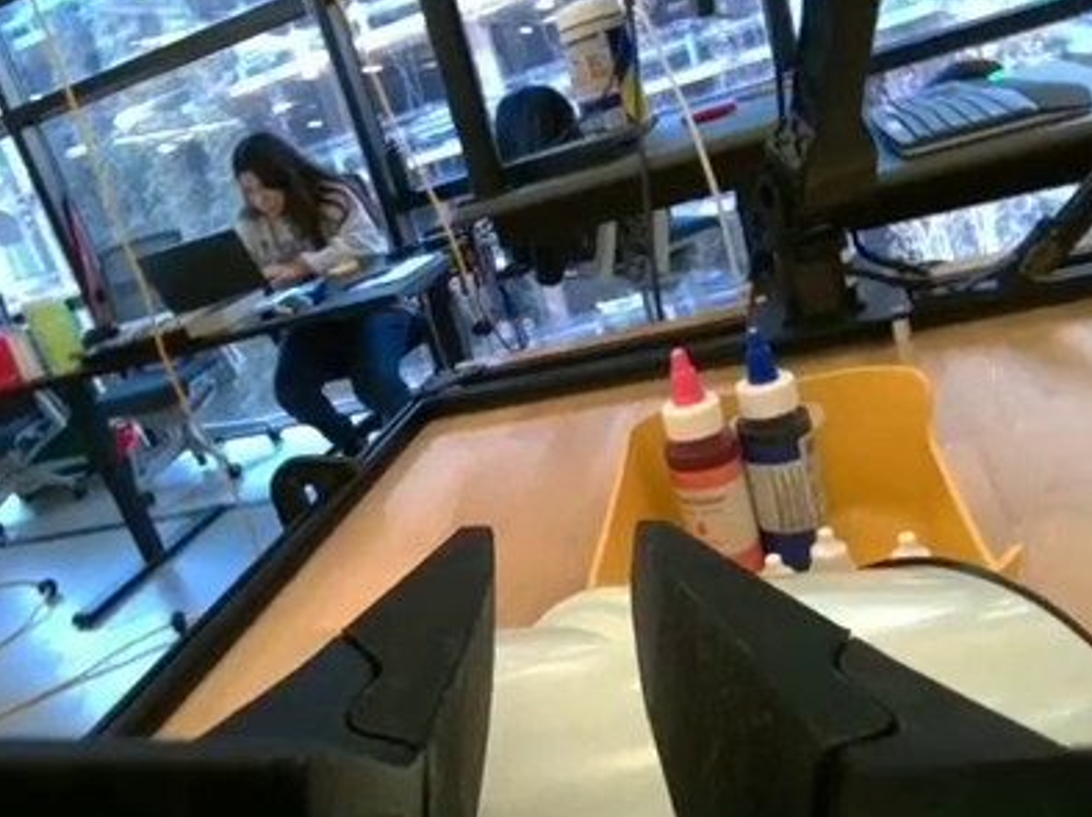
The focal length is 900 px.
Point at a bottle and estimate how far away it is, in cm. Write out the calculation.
Position in the image: (702, 447)
Edge pixels: (668, 470), (738, 454)
Span in the image = √((738 − 668)² + (470 − 454)²) = 72 px
Physical span ≈ 3.5 cm
Depth = focal length × physical span / span in the image = 900 × 3.5 / 72 = 43.8 cm
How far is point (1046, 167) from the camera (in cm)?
105.9
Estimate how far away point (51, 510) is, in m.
3.937
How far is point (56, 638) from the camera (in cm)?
270.4
